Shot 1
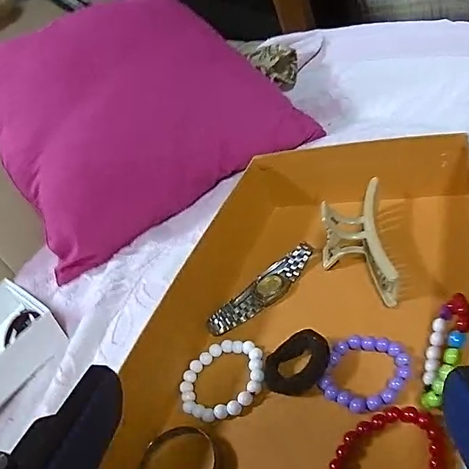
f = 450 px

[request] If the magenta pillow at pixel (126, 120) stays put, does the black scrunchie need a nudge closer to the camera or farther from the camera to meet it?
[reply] farther
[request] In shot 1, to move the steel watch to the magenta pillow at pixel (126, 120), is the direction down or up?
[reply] up
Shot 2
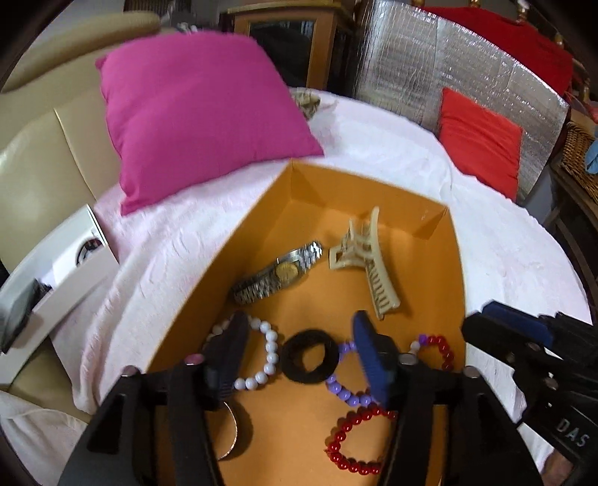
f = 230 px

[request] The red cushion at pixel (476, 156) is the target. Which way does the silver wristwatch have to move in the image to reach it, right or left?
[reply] right
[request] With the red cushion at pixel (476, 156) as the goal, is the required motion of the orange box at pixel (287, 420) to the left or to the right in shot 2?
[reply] right
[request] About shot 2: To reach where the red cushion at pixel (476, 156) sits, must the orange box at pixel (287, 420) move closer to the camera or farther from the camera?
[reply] farther
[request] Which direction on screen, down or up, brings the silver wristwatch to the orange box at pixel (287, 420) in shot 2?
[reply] down
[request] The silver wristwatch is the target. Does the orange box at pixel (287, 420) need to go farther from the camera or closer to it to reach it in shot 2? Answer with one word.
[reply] farther
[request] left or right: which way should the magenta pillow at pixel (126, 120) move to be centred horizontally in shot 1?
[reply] right
